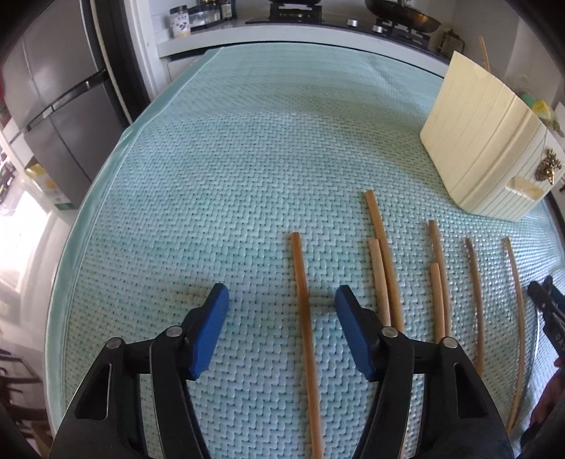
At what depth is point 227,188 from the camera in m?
0.159

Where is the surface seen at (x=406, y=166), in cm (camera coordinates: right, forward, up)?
(12.2, 17.9, 6.5)

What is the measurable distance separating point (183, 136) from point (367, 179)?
183mm

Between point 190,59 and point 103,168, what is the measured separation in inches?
19.78

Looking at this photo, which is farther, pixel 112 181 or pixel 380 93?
pixel 380 93

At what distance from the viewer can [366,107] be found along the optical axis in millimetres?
232

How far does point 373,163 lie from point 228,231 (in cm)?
13.8

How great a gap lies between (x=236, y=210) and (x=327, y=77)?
29.2 cm

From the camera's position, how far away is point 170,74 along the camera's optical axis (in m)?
0.472

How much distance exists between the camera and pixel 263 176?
165mm

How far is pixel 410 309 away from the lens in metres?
0.115

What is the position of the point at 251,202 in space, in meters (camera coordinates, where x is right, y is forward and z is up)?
(-0.021, 0.153, 0.022)

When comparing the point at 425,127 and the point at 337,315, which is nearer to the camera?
the point at 337,315

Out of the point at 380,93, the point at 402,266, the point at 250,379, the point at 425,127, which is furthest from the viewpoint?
the point at 380,93

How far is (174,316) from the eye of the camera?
11.3 cm

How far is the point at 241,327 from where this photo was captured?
112 millimetres

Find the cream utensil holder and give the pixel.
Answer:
(484, 141)

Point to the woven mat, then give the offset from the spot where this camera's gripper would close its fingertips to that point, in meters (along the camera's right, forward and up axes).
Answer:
[212,177], offset (-0.054, 0.034, 0.080)

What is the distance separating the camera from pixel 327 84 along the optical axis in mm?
264
